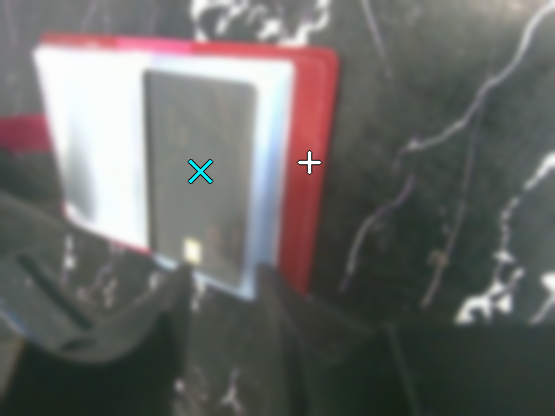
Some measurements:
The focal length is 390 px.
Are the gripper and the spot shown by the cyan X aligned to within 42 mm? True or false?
true
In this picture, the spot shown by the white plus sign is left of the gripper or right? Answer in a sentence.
With the gripper as reference, the spot shown by the white plus sign sits to the right.
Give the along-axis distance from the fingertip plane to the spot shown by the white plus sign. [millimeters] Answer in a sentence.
In the gripper's forward direction, the gap from the tips to the spot shown by the white plus sign measures 24 mm.
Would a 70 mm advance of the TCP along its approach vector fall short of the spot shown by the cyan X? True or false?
false
